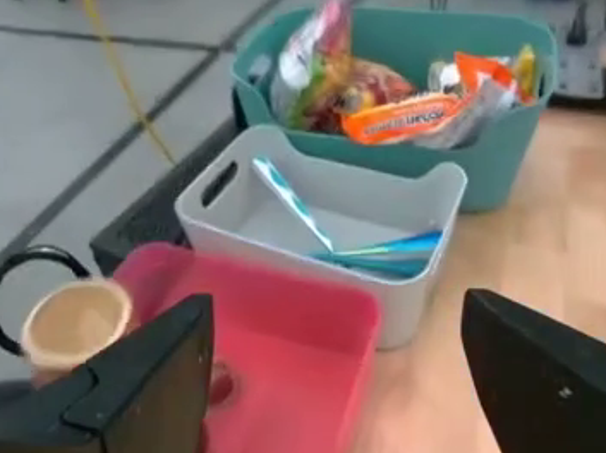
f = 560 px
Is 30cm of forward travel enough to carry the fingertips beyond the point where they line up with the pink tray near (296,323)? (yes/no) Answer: yes
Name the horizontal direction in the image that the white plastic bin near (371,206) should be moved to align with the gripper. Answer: left
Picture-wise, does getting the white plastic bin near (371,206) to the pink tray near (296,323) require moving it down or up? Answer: down
